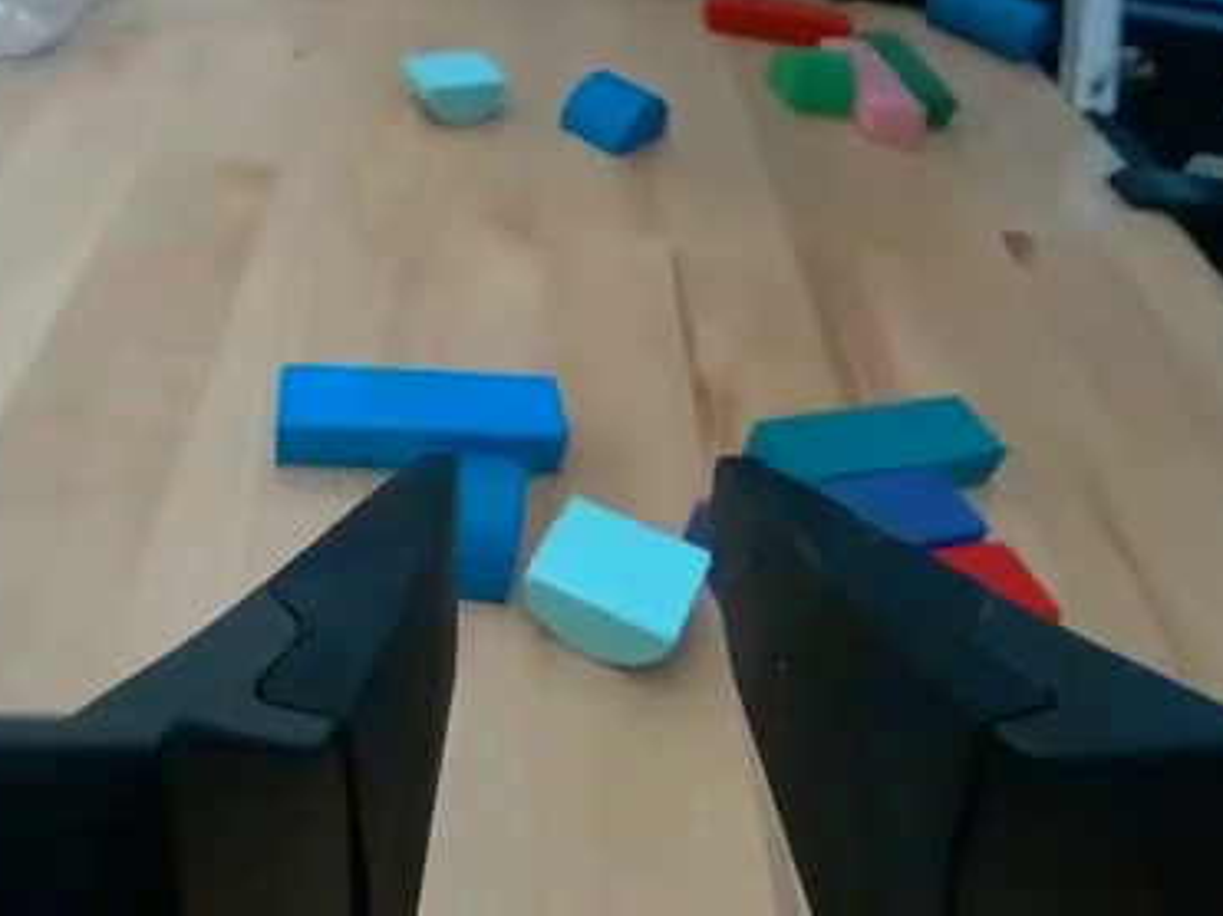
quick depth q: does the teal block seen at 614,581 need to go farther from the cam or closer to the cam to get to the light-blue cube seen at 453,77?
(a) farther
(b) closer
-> (a)
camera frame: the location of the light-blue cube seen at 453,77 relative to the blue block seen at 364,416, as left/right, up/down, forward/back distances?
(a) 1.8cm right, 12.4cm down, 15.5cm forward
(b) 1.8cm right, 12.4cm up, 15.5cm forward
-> (b)
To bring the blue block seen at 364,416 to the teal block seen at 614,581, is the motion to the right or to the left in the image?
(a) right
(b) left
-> (a)
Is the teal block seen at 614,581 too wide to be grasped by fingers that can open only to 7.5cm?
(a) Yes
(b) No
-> (b)
